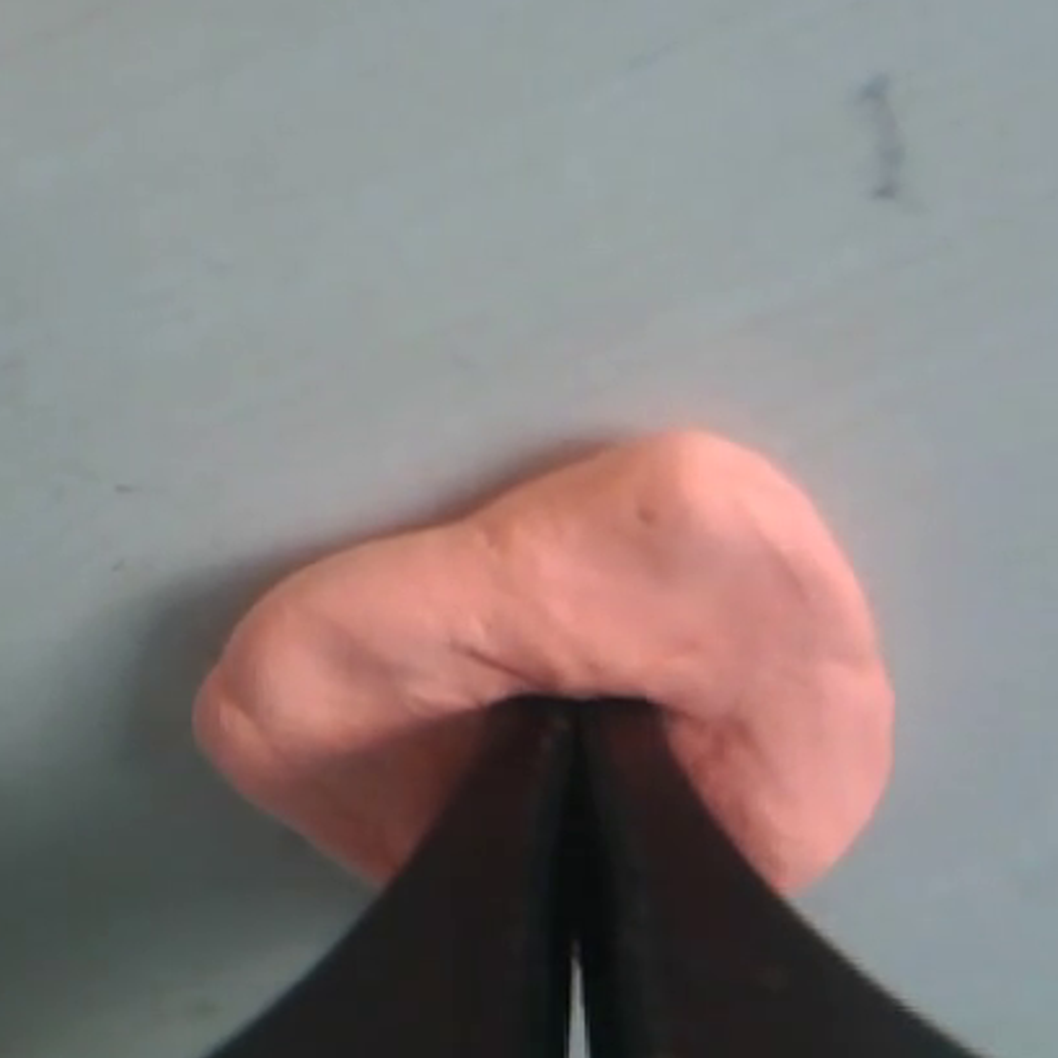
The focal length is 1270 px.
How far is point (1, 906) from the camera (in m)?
0.140
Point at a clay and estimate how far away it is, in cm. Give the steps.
Pixel: (663, 572)
Endpoints: (225, 647), (879, 664)
Size in the image = sqrt((879 - 225)^2 + (664 - 647)^2) = 654 px
Actual size ≈ 6.1 cm
Depth = focal length * actual size / size in the image = 1270 * 6.1 / 654 = 11.8 cm
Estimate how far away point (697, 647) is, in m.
0.115
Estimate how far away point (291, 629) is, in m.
0.115
